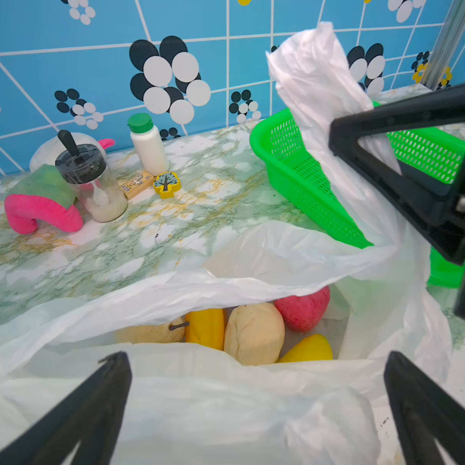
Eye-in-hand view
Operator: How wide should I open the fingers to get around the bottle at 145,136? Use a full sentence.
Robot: The real-world width of the bottle at 145,136 is close to 5.0 centimeters.
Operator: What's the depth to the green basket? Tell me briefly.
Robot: The camera depth at the green basket is 44.5 centimeters.
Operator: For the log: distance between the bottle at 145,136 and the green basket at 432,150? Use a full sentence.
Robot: Taking depth into account, the bottle at 145,136 and the green basket at 432,150 are 49.9 centimeters apart.
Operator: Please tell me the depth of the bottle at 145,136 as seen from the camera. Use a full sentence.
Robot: The z-distance from the camera to the bottle at 145,136 is 46.6 centimeters.
